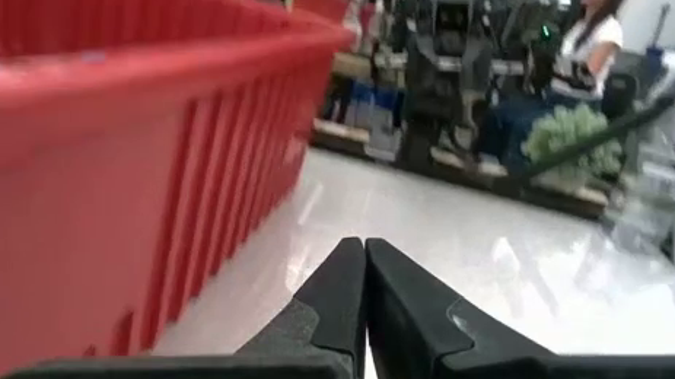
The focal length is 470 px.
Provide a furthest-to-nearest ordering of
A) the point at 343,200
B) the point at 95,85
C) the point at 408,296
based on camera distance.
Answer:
1. the point at 343,200
2. the point at 95,85
3. the point at 408,296

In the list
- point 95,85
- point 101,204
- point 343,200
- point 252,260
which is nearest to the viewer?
point 95,85

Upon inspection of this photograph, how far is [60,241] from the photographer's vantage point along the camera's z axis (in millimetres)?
171

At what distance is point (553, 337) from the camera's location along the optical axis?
1.471 feet

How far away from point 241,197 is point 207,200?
0.077m

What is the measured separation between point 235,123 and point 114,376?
28.1 cm

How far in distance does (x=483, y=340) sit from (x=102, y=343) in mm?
232

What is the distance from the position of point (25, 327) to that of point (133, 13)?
55.5cm

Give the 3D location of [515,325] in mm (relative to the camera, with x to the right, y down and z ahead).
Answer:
(167, 128, 453)

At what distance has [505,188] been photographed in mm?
784

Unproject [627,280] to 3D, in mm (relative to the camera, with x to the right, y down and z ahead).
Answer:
(358, 112, 595)

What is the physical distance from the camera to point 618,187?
0.702 metres

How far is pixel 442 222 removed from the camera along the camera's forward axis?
645mm

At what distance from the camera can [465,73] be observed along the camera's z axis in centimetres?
57.2

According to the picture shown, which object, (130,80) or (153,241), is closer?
(130,80)

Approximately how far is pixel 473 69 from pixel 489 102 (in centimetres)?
5.3

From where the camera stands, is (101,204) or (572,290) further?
(572,290)

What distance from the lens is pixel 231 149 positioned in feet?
1.043

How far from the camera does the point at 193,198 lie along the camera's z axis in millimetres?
288

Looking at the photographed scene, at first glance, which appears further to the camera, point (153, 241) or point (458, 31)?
point (458, 31)

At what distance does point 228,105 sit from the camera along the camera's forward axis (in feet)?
0.942

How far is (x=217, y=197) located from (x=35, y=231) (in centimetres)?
17.6

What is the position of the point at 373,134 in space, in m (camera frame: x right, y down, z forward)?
(0.059, -0.090, 0.783)
